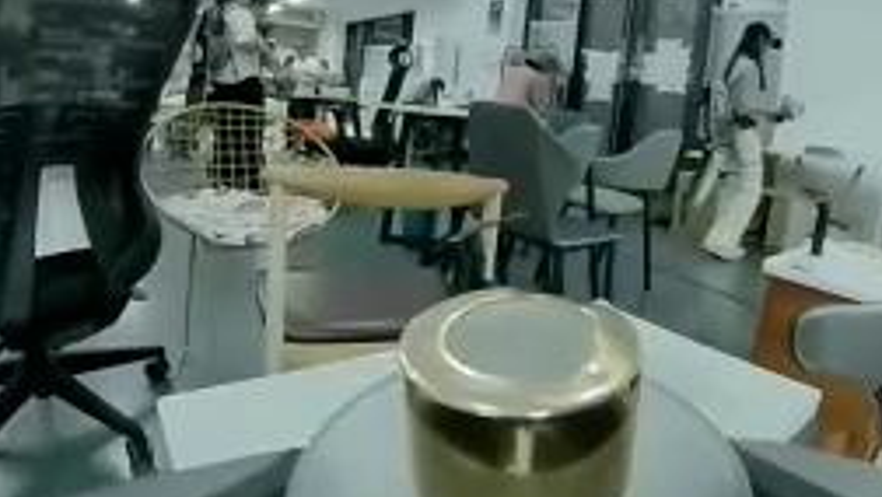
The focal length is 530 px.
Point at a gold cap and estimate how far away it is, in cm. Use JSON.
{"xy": [519, 383], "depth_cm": 5.5}
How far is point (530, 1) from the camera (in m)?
6.13
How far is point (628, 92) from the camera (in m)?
5.21
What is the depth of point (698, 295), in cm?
256.0
